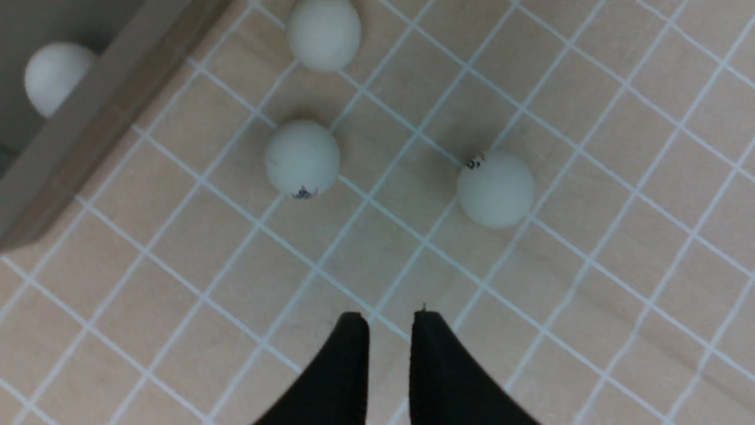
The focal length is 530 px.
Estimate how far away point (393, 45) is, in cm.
30.8
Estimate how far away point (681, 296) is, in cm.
29.8
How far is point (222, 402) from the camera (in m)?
0.28
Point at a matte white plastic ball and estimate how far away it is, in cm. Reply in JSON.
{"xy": [323, 27], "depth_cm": 27.0}
